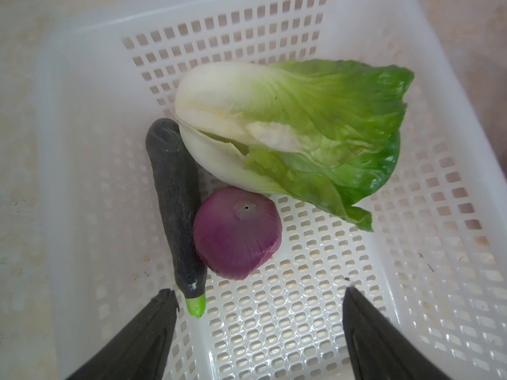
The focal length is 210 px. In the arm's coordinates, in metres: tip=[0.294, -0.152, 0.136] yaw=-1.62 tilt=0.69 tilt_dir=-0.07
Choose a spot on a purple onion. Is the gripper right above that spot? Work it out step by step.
Purple onion: at (236, 233)
Going straight down, the gripper lands at: (252, 274)
Gap right in the image ≈ -0.012 m
Gap up in the image ≈ 0.028 m
Image right, in the arm's axes = (cos(yaw), sin(yaw)) = (cos(-1.62), sin(-1.62)) = (-0.049, -0.999)
Image up, in the arm's axes = (-sin(yaw), cos(yaw)) = (0.999, -0.049)
Move = gap right × image right + gap up × image up = -0.012 × (-0.049, -0.999) + 0.028 × (0.999, -0.049) = (0.029, 0.011) m
Goal = tip + move = (0.294, -0.152) + (0.029, 0.011) = (0.323, -0.141) m
Length of the move = √(0.029² + 0.011²) = 0.031 m
Lined up (within 0.02 m)? 0.031 ≥ 0.02, so no
